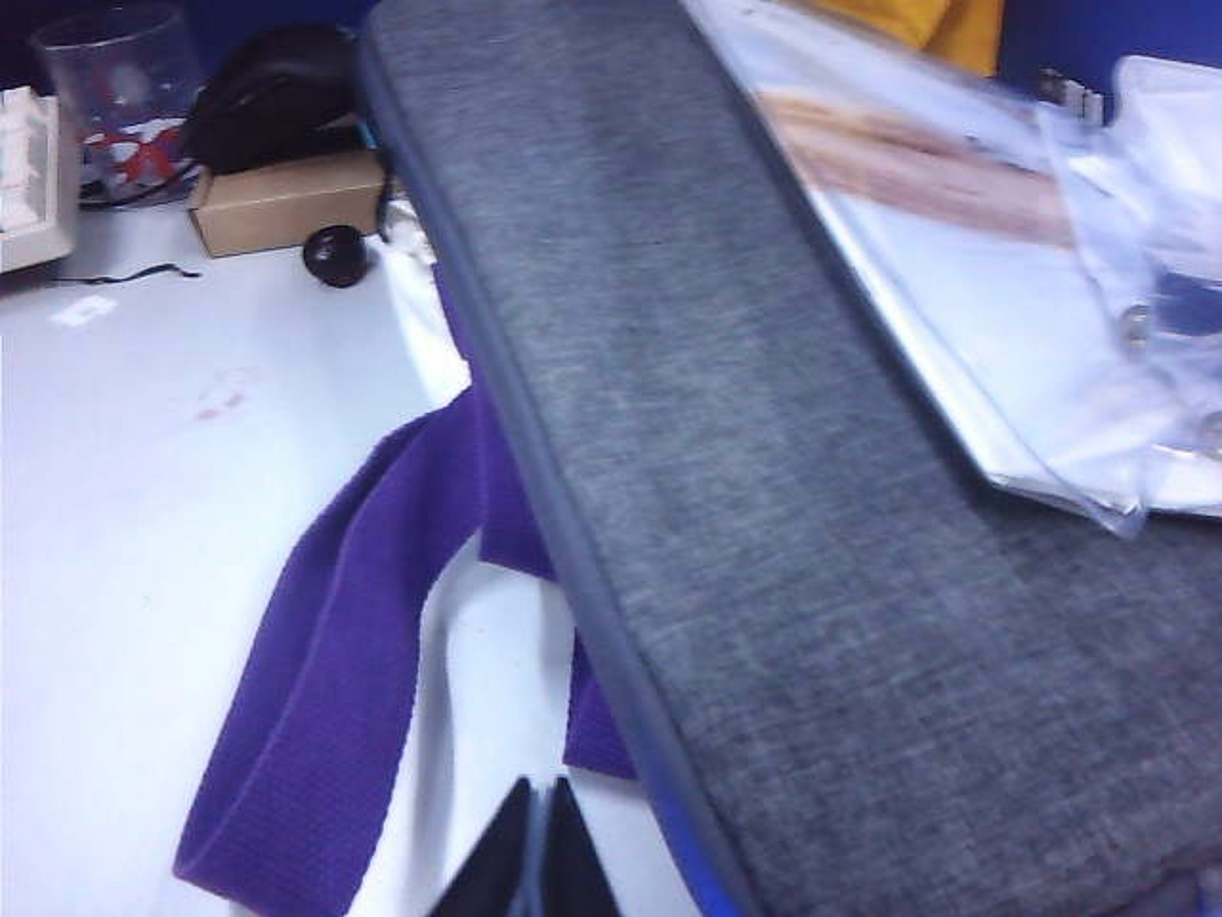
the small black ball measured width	2.9 cm.
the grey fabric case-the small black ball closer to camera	The grey fabric case.
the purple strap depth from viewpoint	19.7 cm.
